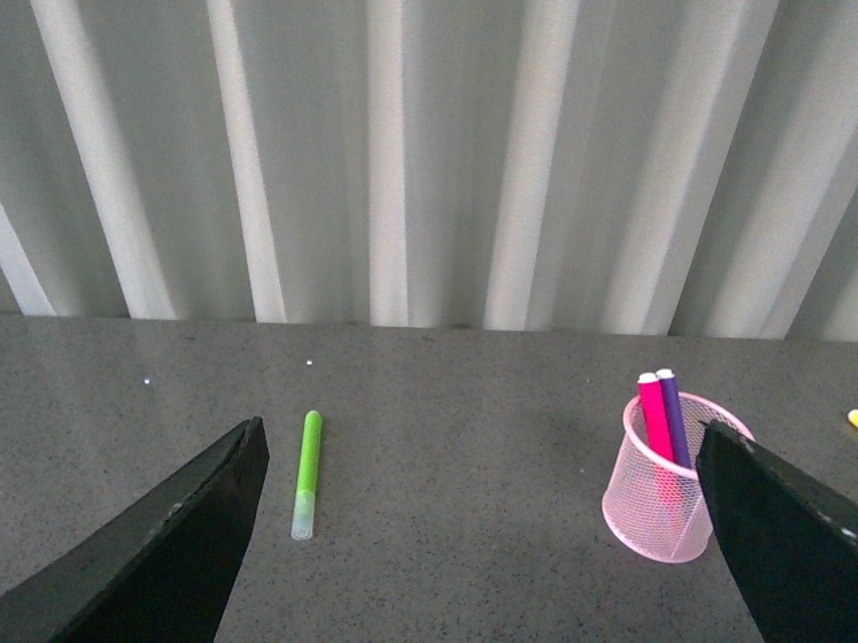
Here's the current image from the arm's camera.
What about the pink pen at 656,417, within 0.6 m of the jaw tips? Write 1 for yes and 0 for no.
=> 1
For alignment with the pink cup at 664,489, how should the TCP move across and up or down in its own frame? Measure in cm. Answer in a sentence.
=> Aligning the claw with the pink cup at 664,489 in the gripper's frame takes 15.2 cm right and 20.7 cm down.
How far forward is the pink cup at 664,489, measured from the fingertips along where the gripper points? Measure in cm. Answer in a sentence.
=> The gripper's remaining advance to be level with the pink cup at 664,489 is 18.2 cm.
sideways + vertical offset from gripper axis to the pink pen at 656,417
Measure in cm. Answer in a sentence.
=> In gripper coordinates, pointing the fingers straight at the pink pen at 656,417 calls for a shift of 15.3 cm right and 17.4 cm down.
